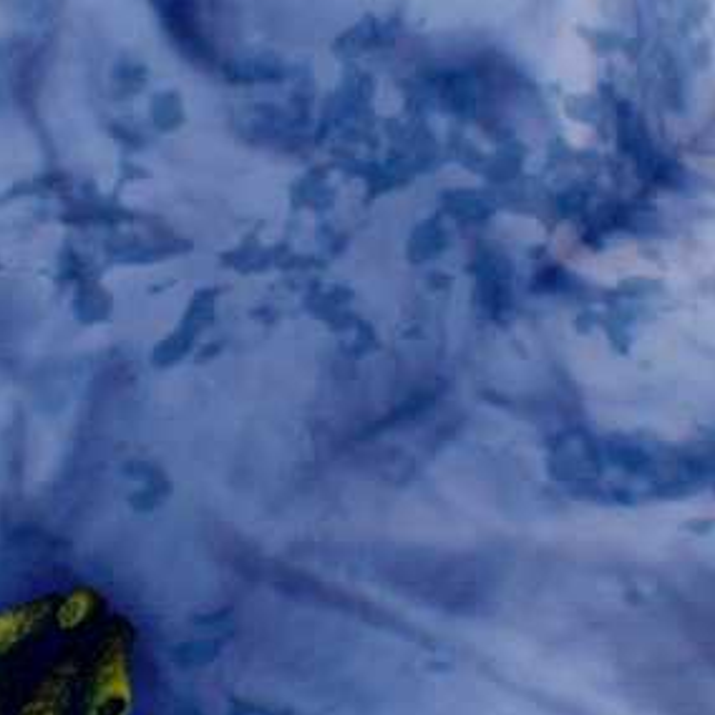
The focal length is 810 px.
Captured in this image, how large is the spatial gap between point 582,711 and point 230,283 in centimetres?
175

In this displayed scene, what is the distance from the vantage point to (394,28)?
2.58 metres

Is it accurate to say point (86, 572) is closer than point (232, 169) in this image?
No

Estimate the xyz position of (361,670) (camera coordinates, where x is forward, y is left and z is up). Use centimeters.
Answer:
(282, -1, -100)

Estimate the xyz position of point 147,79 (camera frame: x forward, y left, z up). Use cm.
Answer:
(249, 68, 90)

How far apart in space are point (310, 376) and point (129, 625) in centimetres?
101

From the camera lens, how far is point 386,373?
280 cm

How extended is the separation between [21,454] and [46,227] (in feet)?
2.56

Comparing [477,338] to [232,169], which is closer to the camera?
[232,169]

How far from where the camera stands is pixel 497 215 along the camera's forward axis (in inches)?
110

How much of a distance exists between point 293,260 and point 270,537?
3.03 ft

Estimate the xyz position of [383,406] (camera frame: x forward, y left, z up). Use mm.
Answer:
(2815, -90, -149)

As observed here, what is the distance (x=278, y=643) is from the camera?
9.31ft

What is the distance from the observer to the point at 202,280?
2.67 metres

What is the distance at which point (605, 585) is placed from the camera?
270 centimetres

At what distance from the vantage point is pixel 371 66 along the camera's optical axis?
2.59 metres

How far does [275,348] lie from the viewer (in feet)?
9.00

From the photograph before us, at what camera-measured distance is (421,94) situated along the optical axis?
2.67m

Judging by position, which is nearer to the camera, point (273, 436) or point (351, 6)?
point (351, 6)

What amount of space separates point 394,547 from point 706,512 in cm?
101

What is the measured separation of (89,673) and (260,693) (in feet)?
1.94
